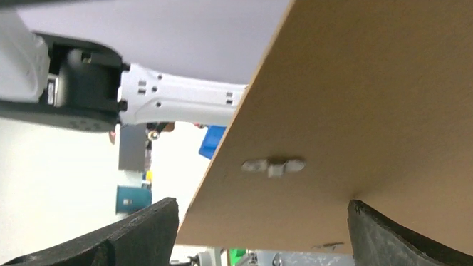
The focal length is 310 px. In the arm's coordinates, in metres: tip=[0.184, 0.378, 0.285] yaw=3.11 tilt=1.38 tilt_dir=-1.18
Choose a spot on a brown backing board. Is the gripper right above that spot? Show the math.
Brown backing board: at (409, 89)
Spot straight below the gripper: (262, 203)
Gap right in the picture: about 0.079 m
Gap up in the picture: about 0.026 m
Picture right, in the arm's axes = (cos(yaw), sin(yaw)) = (cos(3.11), sin(3.11)) = (-1.000, 0.032)
Picture up, in the arm's axes = (-sin(yaw), cos(yaw)) = (-0.032, -1.000)
Move = gap right * picture right + gap up * picture up = 0.079 * (-1.000, 0.032) + 0.026 * (-0.032, -1.000) = (-0.080, -0.023) m
New position = tip + move = (0.184, 0.378) + (-0.080, -0.023) = (0.104, 0.355) m
Length of the move = sqrt((-0.080)^2 + (-0.023)^2) = 0.083 m
Lined up (within 0.02 m)? 0.083 >= 0.02, so no
